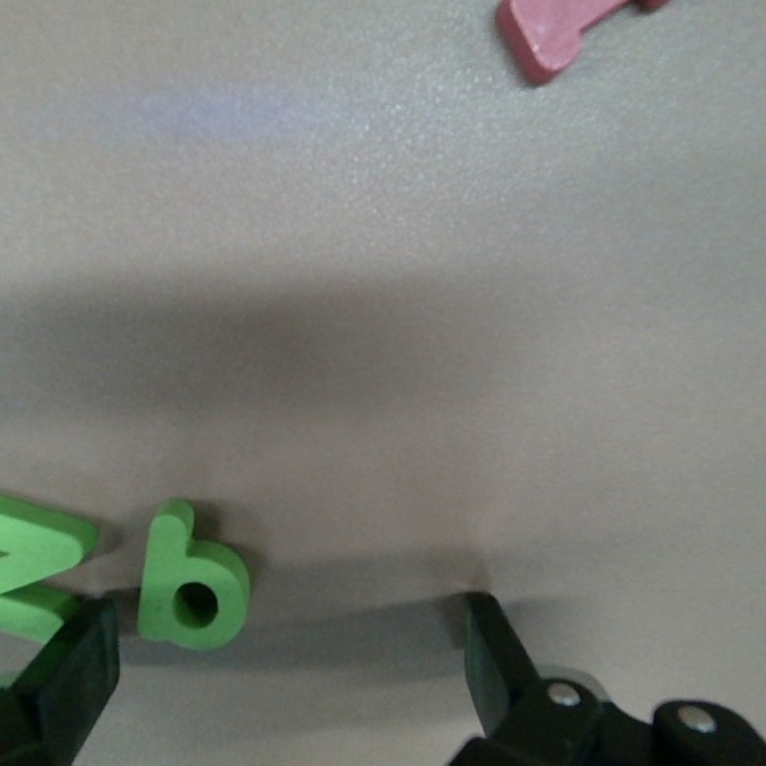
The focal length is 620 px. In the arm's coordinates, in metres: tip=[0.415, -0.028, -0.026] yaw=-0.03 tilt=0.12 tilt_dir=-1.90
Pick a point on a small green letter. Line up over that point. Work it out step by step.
Small green letter: at (195, 583)
Where the gripper would land: (291, 610)
Offset right in the picture: about -0.022 m
Offset up in the picture: about 0.016 m
Picture right, in the arm's axes = (cos(yaw), sin(yaw)) = (cos(-0.03), sin(-0.03)) = (1.000, -0.030)
Picture up, in the arm's axes = (-sin(yaw), cos(yaw)) = (0.030, 1.000)
Move = offset right * picture right + offset up * picture up = -0.022 * (1.000, -0.030) + 0.016 * (0.030, 1.000) = (-0.022, 0.017) m
New position = tip + move = (0.415, -0.028) + (-0.022, 0.017) = (0.393, -0.011) m
Distance to move = sqrt((-0.022)^2 + 0.017^2) = 0.028 m
Lined up already (within 0.02 m)? 0.028 >= 0.02, so no
